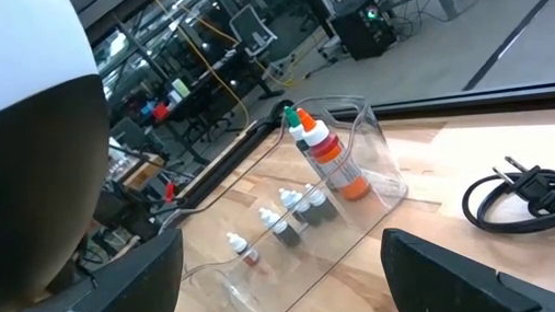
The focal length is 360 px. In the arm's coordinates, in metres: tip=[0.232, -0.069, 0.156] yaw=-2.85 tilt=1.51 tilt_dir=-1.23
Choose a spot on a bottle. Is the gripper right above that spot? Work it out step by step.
Bottle: at (327, 150)
Spot straight below the gripper: below the picture
Offset right in the picture: about 0.009 m
Offset up in the picture: about 0.271 m
Picture right, in the arm's axes = (cos(yaw), sin(yaw)) = (cos(-2.85), sin(-2.85)) = (-0.958, -0.287)
Picture up, in the arm's axes = (-sin(yaw), cos(yaw)) = (0.287, -0.958)
Move = offset right * picture right + offset up * picture up = 0.009 * (-0.958, -0.287) + 0.271 * (0.287, -0.958) = (0.069, -0.262) m
Target = tip + move = (0.232, -0.069) + (0.069, -0.262) = (0.301, -0.331) m
Length of the move = sqrt(0.069^2 + (-0.262)^2) = 0.271 m
Lined up (within 0.02 m)? 0.271 >= 0.02, so no
